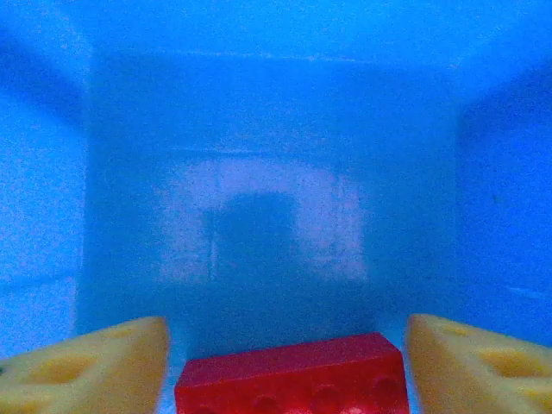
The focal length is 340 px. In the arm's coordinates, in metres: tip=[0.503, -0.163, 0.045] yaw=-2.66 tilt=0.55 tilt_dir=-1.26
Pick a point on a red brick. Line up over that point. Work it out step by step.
Red brick: pixel (291, 379)
Going straight down, the gripper lands at: (279, 320)
Error right in the picture ~ 0.001 m
Error up in the picture ~ -0.011 m
Picture right, in the arm's axes = (cos(yaw), sin(yaw)) = (cos(-2.66), sin(-2.66)) = (-0.886, -0.463)
Picture up, in the arm's axes = (-sin(yaw), cos(yaw)) = (0.463, -0.886)
Move = error right * picture right + error up * picture up = 0.001 * (-0.886, -0.463) + (-0.011) * (0.463, -0.886) = (-0.006, 0.009) m
New position = tip + move = (0.503, -0.163) + (-0.006, 0.009) = (0.497, -0.154) m
Length of the move = sqrt((-0.006)**2 + 0.009**2) = 0.011 m
Lined up before the move (within 0.02 m)? 0.011 < 0.02, so yes
